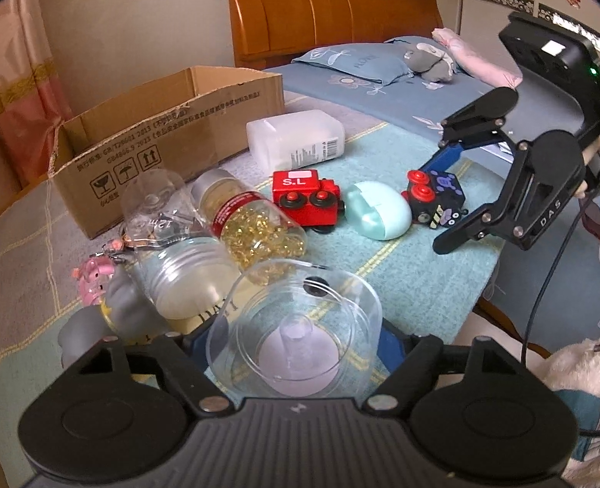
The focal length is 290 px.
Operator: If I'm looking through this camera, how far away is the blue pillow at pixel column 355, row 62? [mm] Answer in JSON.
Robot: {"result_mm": 884}
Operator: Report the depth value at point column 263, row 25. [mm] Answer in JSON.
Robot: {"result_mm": 882}
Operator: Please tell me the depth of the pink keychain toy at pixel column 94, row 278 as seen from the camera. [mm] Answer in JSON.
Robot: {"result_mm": 160}
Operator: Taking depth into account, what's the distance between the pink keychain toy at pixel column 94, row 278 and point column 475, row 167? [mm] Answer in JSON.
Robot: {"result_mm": 390}
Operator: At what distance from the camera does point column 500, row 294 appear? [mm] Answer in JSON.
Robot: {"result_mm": 567}
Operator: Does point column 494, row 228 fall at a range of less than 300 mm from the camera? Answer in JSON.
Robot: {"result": true}
